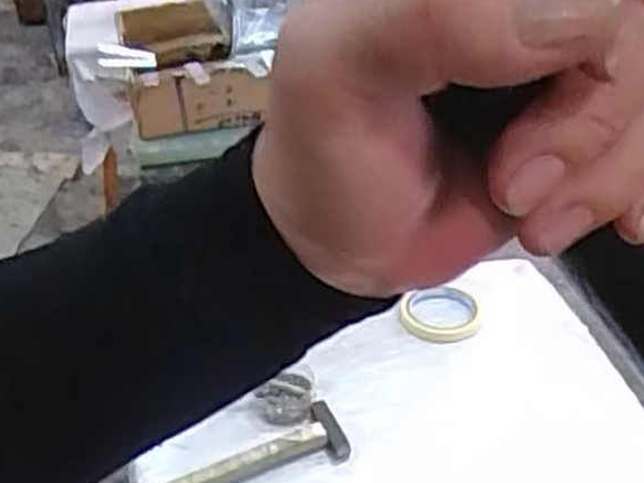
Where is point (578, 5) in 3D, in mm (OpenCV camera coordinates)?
(42, -39, 141)

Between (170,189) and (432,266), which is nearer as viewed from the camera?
(432,266)

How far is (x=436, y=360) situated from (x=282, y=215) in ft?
2.535

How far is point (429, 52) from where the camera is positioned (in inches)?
5.69

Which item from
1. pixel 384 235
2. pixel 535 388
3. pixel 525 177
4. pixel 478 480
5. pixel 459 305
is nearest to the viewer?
pixel 525 177

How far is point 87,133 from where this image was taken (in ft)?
8.198

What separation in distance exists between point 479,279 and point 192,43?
0.491m

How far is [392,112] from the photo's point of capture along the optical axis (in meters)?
0.160

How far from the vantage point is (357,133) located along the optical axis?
0.165 meters

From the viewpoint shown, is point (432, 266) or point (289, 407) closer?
point (432, 266)

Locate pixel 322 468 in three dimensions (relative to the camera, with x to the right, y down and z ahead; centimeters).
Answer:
(0.0, 21.9, 83.4)

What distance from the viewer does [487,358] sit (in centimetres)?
94.8

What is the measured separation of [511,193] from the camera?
0.554 ft

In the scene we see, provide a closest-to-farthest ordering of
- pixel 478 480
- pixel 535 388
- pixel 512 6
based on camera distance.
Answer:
1. pixel 512 6
2. pixel 478 480
3. pixel 535 388

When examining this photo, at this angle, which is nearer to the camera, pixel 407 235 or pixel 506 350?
pixel 407 235

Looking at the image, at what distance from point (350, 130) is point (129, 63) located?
959mm

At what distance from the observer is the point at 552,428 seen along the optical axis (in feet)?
2.825

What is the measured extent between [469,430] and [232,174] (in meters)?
0.695

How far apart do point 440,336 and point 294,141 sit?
0.819 m

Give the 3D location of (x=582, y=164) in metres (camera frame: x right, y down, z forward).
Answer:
(0.052, -0.015, 0.171)

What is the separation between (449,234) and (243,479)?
2.168ft

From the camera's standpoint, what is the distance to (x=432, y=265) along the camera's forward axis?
21.4cm

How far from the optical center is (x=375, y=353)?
3.115 ft
